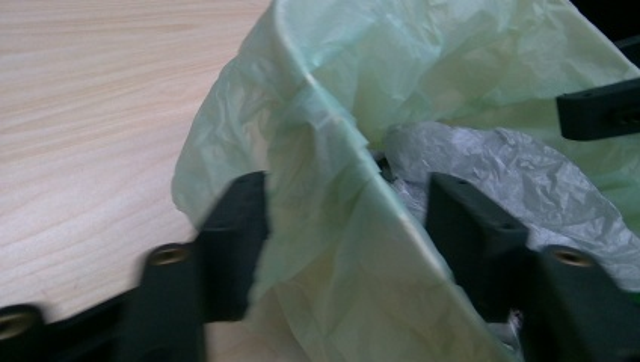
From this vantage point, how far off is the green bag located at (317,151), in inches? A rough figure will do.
Depth: 3 in.

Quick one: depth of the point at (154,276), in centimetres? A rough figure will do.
Somewhere near 6 cm.

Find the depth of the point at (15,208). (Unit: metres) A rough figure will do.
The depth is 0.18 m.

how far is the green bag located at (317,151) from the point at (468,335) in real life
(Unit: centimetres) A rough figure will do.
It comes to 5 cm.

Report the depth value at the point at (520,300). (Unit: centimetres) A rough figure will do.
7 cm, roughly.

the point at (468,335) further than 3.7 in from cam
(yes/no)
No.

